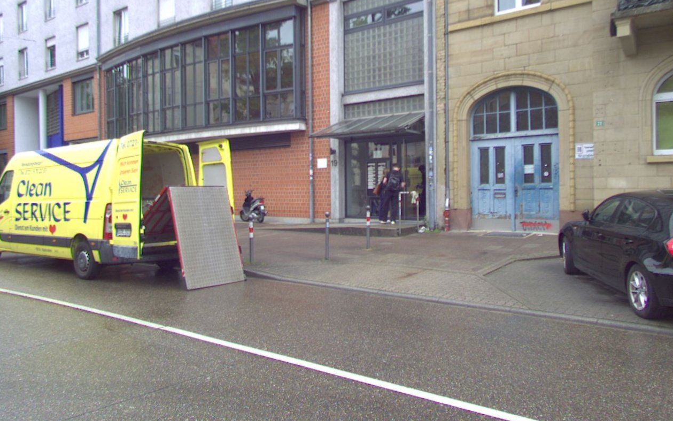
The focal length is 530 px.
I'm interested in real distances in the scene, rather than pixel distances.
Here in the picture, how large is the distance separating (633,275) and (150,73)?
21479 mm

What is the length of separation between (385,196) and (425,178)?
3161 millimetres

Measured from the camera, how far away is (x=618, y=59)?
466 inches

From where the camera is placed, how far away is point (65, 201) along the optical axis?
9.62 metres

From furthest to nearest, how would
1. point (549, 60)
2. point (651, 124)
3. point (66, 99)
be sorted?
point (66, 99) → point (549, 60) → point (651, 124)

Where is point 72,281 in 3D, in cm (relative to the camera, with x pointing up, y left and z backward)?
(-123, 470, -933)

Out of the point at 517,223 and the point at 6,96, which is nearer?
the point at 517,223

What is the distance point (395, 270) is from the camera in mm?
9479

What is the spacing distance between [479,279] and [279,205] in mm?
10885

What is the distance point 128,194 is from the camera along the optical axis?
838 centimetres

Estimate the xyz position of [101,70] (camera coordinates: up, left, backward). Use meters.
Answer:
(6.71, 11.62, -25.56)

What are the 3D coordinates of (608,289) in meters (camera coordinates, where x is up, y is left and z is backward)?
(-1.08, -3.85, -7.87)

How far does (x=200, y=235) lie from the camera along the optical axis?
8.64m

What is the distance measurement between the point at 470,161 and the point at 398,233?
2.95 m

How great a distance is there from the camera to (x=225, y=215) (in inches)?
364

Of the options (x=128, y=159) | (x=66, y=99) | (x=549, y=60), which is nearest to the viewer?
(x=128, y=159)

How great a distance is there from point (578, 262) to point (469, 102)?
658 centimetres

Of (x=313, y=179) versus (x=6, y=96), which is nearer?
(x=313, y=179)

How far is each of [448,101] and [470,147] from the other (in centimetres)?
135

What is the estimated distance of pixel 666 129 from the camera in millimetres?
11881

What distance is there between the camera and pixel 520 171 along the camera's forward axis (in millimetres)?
13896

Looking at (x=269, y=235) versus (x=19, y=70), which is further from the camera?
(x=19, y=70)

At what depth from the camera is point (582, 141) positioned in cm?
1269
